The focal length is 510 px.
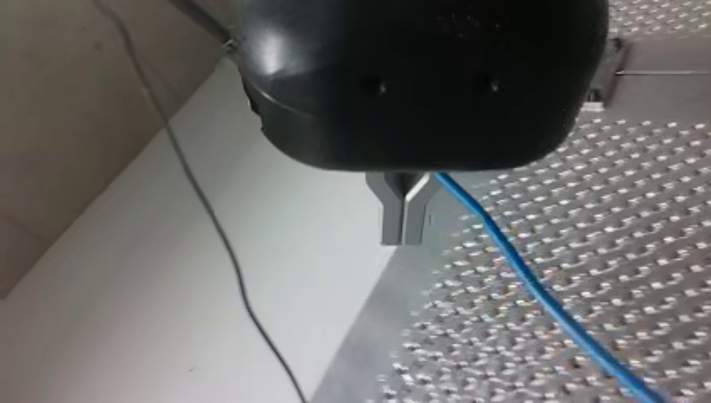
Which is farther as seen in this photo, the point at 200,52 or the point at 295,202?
the point at 200,52

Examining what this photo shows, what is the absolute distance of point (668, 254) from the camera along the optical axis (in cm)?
35.6

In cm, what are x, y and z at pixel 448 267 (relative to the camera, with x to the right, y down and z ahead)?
(7.3, 4.2, 42.4)

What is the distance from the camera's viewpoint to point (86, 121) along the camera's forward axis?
7.089 feet

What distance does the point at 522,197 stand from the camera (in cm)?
44.1

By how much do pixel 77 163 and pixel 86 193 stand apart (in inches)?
5.35

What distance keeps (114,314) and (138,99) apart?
1.091 meters

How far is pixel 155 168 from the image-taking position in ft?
7.257

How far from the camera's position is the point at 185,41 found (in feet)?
8.002

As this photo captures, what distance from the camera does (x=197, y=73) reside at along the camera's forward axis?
2524mm

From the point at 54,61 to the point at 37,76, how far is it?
3.52 inches

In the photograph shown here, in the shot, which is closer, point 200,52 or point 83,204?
point 83,204

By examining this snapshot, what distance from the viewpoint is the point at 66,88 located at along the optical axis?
2.073m

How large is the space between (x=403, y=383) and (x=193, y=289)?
4.427 ft

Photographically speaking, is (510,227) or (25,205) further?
(25,205)

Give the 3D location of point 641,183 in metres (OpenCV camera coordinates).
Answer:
(0.222, -0.027, 0.406)

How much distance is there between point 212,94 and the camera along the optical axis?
2.447 metres
